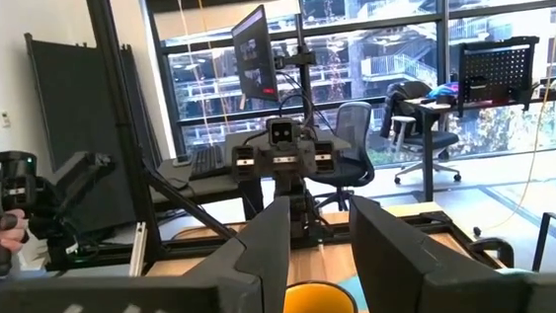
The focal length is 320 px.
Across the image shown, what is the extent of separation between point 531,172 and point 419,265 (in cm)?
421.3

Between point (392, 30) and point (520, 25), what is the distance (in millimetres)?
1397

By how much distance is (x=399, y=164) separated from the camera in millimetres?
3637

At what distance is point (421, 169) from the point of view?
357.6cm

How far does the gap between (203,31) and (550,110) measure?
3980 millimetres

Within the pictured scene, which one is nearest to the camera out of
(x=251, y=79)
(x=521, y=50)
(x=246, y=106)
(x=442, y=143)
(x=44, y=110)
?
(x=251, y=79)

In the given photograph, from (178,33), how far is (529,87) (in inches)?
131.13

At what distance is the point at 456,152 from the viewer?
11.924 ft

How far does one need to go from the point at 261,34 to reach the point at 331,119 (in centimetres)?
270.5

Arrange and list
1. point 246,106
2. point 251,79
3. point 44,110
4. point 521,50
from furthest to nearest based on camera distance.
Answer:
point 246,106, point 44,110, point 521,50, point 251,79

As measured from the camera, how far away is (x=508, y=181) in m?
3.162

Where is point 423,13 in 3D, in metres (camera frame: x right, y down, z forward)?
(1.592, -1.570, 3.403)

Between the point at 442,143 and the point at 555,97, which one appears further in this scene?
the point at 442,143

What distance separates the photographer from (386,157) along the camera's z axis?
143.23 inches

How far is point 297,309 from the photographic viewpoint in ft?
1.349

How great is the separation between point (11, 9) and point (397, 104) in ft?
11.812

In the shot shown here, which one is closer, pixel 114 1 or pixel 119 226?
pixel 119 226

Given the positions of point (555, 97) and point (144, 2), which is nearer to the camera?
point (555, 97)

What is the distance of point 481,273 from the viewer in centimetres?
5.7

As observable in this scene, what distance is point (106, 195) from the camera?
117.68 inches

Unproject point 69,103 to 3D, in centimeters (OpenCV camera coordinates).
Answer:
(-184.3, -47.3, 289.4)

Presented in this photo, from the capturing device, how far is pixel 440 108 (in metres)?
2.215

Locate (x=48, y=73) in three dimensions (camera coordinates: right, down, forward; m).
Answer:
(-1.983, -0.720, 2.836)
